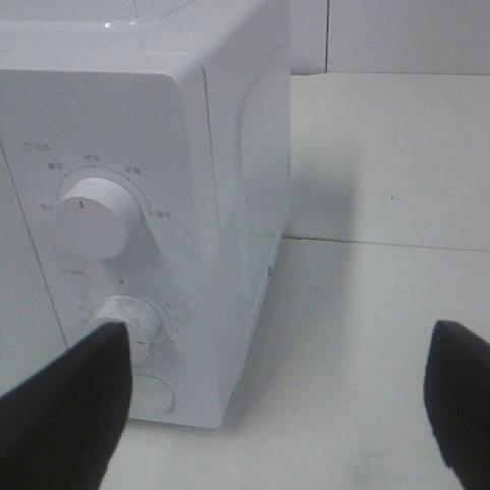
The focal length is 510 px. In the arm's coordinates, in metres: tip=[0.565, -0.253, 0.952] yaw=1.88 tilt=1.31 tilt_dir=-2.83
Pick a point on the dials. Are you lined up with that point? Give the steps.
Dials: pixel (99, 216)
Going straight down, the gripper lands: below the picture
Error right in the picture ≈ -0.079 m
Error up in the picture ≈ 0.117 m
Picture right, in the arm's axes = (cos(yaw), sin(yaw)) = (cos(1.88), sin(1.88)) = (-0.304, 0.953)
Picture up, in the arm's axes = (-sin(yaw), cos(yaw)) = (-0.953, -0.304)
Move = error right × picture right + error up × picture up = -0.079 × (-0.304, 0.953) + 0.117 × (-0.953, -0.304) = (-0.087, -0.111) m
Goal = tip + move = (0.565, -0.253) + (-0.087, -0.111) = (0.478, -0.364) m
Length of the move = √((-0.087)² + (-0.111)²) = 0.141 m
Lined up (within 0.02 m)? 0.141 ≥ 0.02, so no
